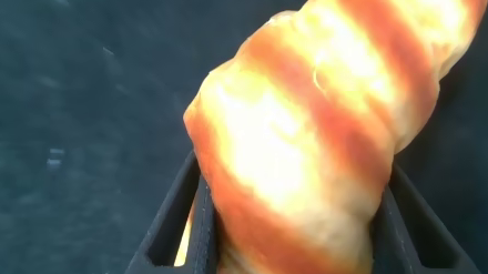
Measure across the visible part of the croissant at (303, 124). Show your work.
Physical size ≈ 5.4 cm
Endpoints: (203, 83), (390, 161)
Size in pixels = sqrt((390 - 203)^2 + (161 - 83)^2) = 203 px
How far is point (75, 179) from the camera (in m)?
0.182
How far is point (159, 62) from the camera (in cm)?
16.4
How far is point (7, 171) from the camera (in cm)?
18.3
